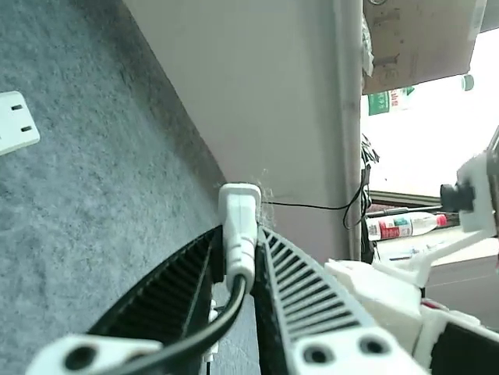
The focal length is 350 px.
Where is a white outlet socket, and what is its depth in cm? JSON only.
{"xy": [12, 129], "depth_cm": 20.9}
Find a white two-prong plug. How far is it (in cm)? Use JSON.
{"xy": [239, 226], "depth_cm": 11.9}
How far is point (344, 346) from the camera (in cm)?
7.3
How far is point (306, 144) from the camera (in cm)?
59.8
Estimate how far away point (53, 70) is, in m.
0.26
